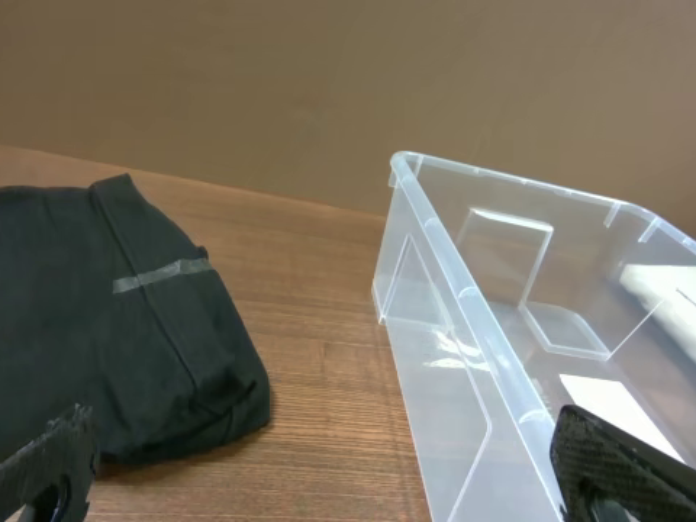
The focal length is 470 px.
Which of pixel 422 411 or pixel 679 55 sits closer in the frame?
pixel 422 411

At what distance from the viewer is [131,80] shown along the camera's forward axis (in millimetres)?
521

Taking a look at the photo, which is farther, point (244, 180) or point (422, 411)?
point (244, 180)

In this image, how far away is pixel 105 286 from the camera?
1.004ft

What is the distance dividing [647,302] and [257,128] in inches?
17.83

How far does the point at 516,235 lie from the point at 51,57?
20.93 inches

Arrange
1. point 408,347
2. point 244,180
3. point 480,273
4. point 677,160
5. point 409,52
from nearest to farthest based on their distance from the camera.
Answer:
1. point 408,347
2. point 480,273
3. point 409,52
4. point 244,180
5. point 677,160

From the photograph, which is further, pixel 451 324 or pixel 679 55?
pixel 679 55

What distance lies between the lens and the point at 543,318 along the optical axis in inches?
19.86

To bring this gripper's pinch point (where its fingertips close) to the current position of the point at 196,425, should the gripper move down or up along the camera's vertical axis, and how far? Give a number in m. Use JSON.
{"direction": "down", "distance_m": 0.058}

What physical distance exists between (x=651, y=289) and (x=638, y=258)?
3.6 centimetres

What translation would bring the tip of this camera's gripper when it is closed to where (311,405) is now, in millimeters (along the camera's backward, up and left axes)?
(-231, -66, 21)

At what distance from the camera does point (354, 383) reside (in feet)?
1.168

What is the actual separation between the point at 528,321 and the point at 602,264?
0.326ft

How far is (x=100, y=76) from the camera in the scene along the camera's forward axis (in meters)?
0.515

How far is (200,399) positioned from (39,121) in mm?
459

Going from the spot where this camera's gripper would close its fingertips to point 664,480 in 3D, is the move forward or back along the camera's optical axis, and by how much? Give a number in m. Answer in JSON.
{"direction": "back", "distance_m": 0.029}

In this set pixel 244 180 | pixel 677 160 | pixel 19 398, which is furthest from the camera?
pixel 677 160

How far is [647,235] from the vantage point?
1.513 feet

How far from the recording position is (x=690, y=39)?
0.565m

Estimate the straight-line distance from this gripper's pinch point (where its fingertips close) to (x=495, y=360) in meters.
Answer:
0.127

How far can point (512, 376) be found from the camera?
0.628 ft

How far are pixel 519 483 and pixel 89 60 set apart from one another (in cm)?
56.8

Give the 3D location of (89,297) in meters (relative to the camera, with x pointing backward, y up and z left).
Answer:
(-0.295, -0.024, 0.167)

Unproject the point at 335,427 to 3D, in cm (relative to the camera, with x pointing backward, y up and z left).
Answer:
(-31.5, -11.1, 0.9)

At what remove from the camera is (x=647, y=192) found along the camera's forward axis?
2.205ft

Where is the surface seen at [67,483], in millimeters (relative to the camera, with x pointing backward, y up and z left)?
(-82, -40, 51)
